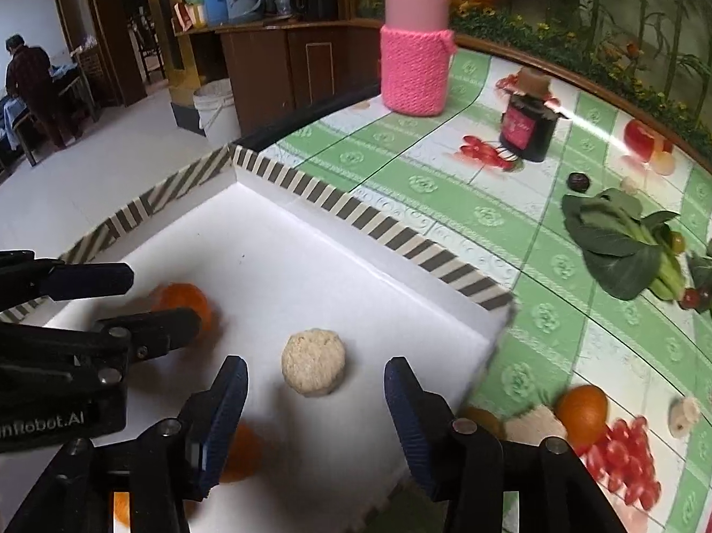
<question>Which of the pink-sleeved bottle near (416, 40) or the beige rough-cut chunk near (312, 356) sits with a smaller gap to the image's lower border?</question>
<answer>the beige rough-cut chunk</answer>
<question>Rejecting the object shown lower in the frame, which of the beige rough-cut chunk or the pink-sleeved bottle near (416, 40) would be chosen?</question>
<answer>the pink-sleeved bottle</answer>
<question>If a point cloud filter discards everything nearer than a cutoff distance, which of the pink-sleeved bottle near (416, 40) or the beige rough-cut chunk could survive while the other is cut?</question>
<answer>the pink-sleeved bottle</answer>
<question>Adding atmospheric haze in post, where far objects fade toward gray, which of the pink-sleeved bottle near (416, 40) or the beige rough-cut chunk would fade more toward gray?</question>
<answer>the pink-sleeved bottle</answer>
